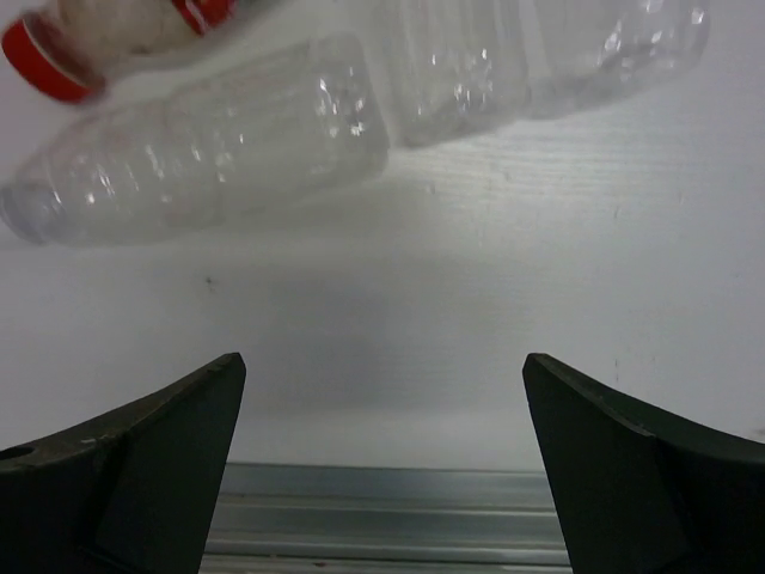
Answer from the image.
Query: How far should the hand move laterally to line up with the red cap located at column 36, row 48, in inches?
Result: Probably 6.3 inches left.
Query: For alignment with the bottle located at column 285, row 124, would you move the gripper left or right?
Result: Left, no doubt.
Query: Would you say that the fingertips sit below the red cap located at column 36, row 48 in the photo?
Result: Yes.
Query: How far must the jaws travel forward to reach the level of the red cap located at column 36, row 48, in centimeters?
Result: Roughly 14.9 centimeters.
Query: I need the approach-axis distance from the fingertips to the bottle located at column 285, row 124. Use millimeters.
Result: About 125 millimeters along the axis.
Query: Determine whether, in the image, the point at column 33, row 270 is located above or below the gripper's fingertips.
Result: The point at column 33, row 270 appears above the gripper's fingertips in the image.
